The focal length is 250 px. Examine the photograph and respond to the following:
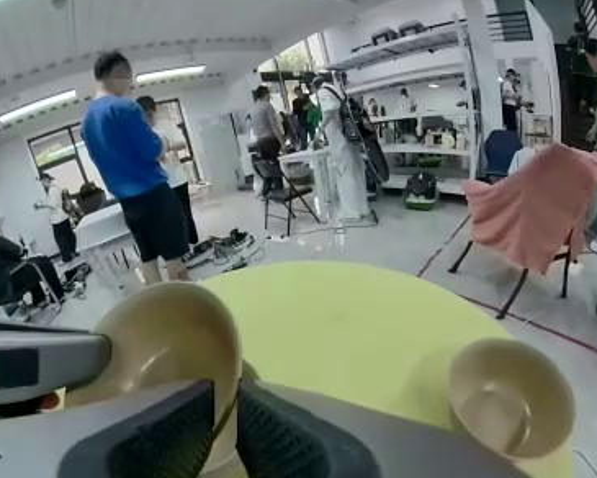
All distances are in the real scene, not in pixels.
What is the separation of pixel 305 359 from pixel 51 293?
2938 millimetres

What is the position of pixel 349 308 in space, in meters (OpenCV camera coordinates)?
(0.073, 0.095, 0.347)

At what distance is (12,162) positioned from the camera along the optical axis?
2.582 metres

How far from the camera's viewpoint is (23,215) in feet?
9.362

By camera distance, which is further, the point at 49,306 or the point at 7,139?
the point at 7,139

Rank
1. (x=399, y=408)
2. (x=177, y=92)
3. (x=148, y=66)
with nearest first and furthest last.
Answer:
(x=399, y=408) < (x=148, y=66) < (x=177, y=92)

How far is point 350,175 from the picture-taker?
2626 mm

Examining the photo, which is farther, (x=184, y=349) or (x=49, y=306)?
(x=49, y=306)

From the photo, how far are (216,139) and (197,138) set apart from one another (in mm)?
450

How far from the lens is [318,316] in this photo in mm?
340

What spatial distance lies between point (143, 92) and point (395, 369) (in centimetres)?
608.3

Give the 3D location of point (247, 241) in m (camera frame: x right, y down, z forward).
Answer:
(-0.523, 0.023, 2.564)

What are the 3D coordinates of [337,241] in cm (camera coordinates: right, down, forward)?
(36.5, 2.1, 236.9)

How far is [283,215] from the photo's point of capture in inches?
128.90

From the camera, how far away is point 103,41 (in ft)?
6.992

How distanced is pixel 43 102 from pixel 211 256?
359.4cm

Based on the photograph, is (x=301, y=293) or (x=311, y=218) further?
(x=311, y=218)

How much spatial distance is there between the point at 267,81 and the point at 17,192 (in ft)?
20.286

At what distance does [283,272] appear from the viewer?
1.470 ft

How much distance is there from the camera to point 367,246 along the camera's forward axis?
2201 millimetres

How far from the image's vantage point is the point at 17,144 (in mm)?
2596

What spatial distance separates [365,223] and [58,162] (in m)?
5.566

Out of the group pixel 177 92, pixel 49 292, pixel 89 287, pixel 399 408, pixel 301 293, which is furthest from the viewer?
pixel 177 92
